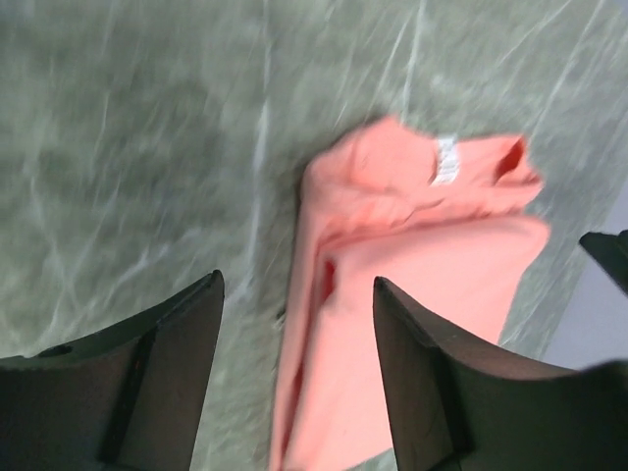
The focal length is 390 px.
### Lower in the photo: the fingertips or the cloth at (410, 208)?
The fingertips.

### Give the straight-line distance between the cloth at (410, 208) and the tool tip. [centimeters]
13.5 centimetres.

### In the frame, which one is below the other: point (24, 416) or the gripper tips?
Point (24, 416).

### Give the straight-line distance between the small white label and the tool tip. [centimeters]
16.5 centimetres.

